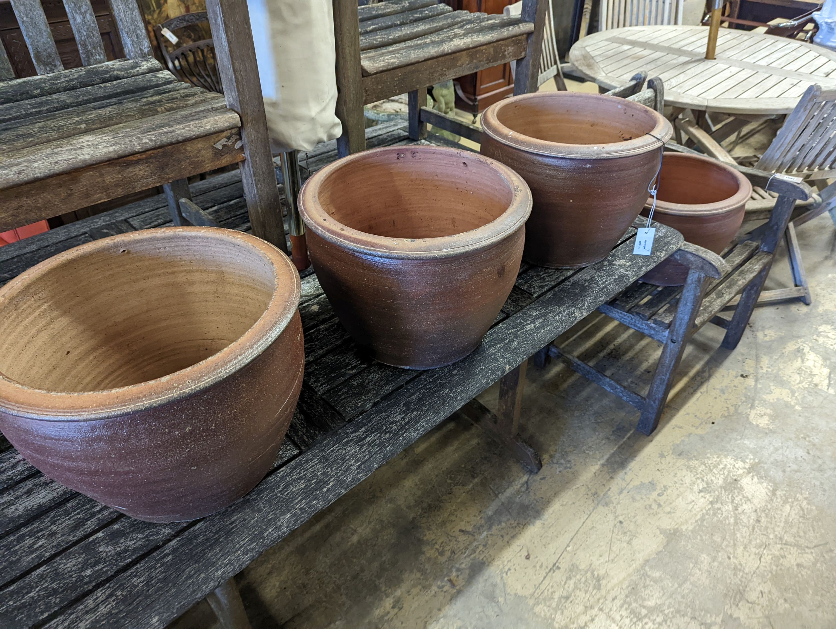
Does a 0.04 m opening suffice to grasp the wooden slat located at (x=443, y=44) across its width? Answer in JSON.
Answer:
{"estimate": false}
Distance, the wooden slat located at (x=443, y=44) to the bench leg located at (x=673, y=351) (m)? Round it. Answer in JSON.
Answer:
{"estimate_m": 1.0}
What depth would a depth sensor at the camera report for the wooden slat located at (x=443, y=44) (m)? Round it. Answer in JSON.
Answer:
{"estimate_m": 1.9}
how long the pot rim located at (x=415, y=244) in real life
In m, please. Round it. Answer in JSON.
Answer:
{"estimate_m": 0.4}
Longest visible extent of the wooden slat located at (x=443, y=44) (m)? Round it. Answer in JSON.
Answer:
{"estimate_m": 0.4}
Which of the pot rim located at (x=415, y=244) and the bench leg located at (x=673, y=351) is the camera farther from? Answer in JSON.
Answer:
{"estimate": "bench leg"}
